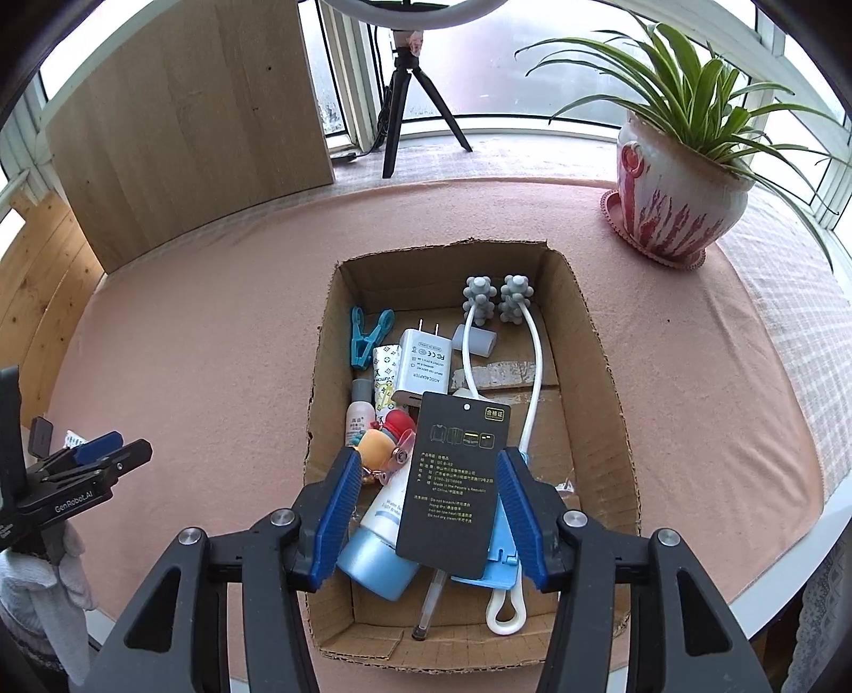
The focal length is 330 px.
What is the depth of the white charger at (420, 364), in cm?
21.6
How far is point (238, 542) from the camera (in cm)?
6.5
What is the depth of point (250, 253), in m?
0.349
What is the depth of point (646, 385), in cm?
22.8
